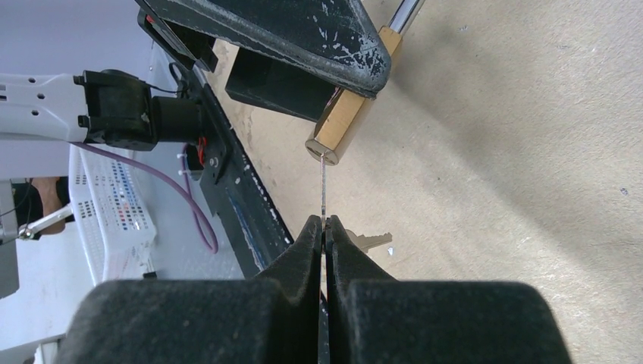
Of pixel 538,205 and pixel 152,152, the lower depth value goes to pixel 538,205.
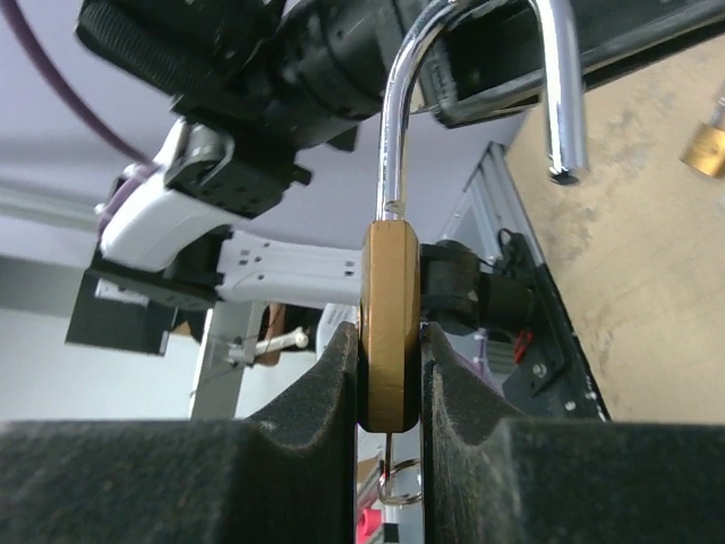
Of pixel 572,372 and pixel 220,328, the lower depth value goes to pixel 572,372.
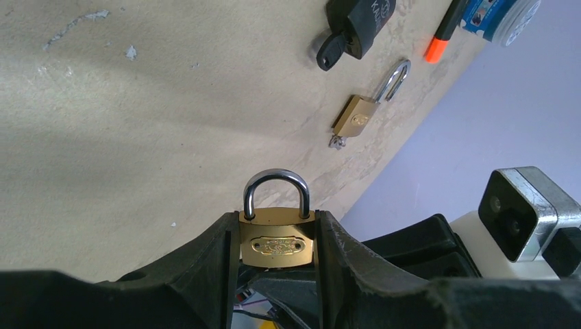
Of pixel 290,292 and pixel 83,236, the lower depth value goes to pixel 290,292.
